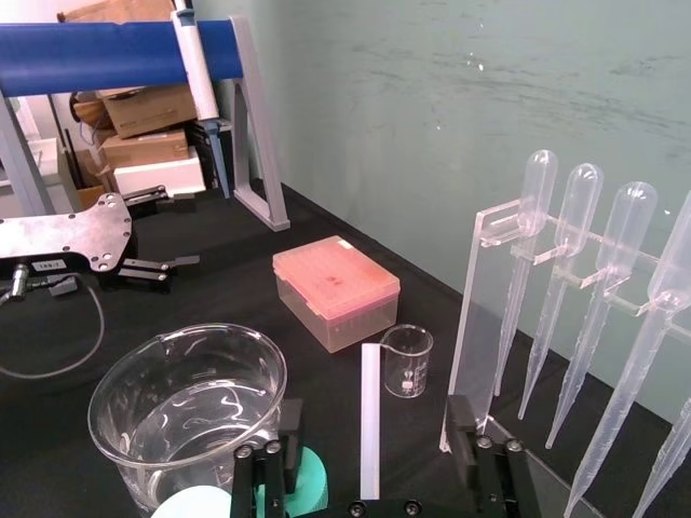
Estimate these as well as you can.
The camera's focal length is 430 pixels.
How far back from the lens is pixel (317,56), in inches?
Somewhere near 40.6 inches.
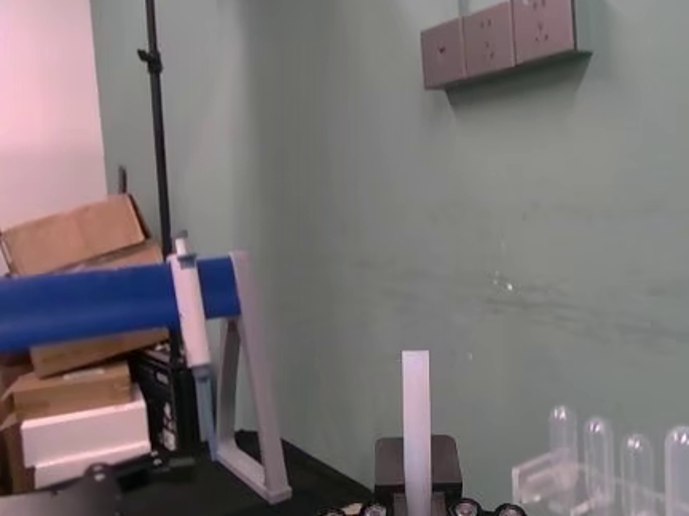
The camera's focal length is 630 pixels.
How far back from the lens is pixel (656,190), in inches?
Somewhere near 26.3 inches.
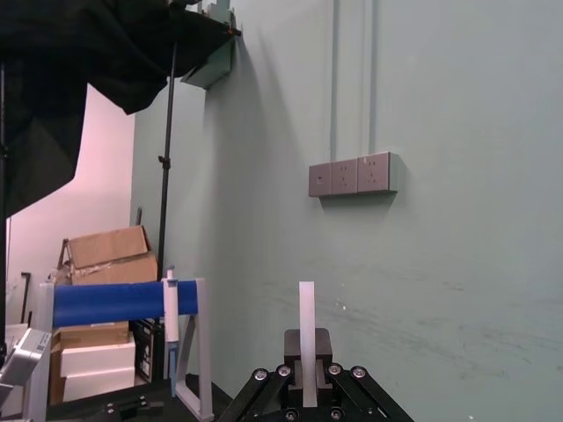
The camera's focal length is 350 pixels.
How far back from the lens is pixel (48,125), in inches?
Somewhere near 46.0 inches.
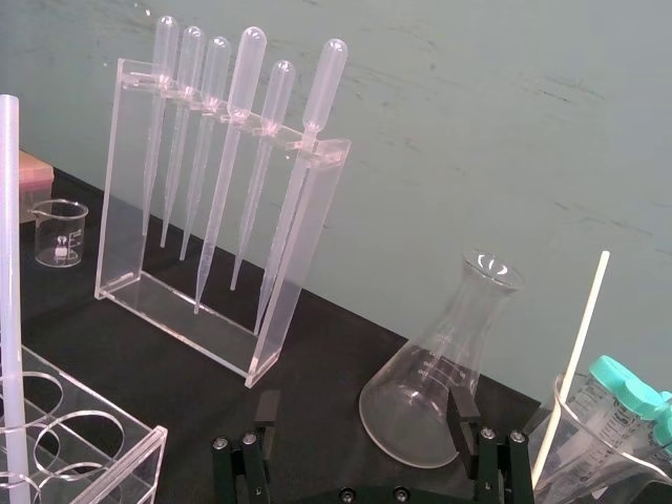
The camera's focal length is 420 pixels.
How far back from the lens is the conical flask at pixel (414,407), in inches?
Somewhere near 11.1 inches.
